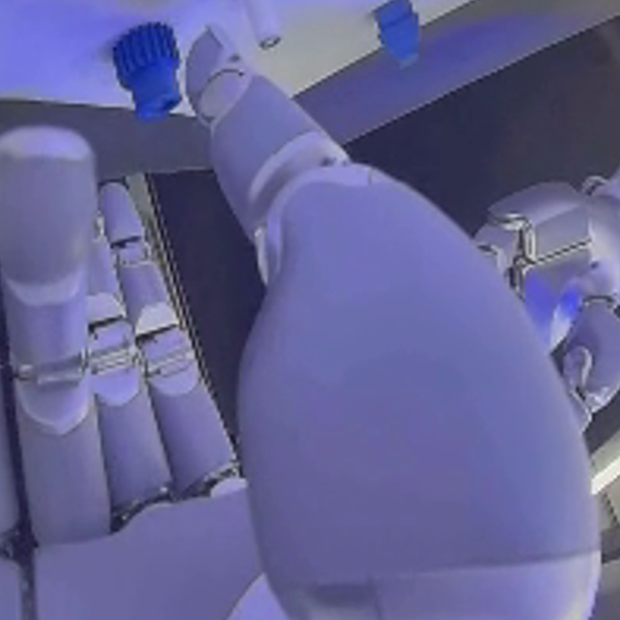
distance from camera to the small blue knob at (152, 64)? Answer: around 12.0 centimeters
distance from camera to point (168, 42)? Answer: around 12.4 centimeters
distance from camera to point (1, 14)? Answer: around 7.9 centimeters
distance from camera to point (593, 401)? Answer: around 21.8 centimeters
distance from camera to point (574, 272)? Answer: around 23.7 centimeters
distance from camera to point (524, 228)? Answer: around 23.5 centimeters
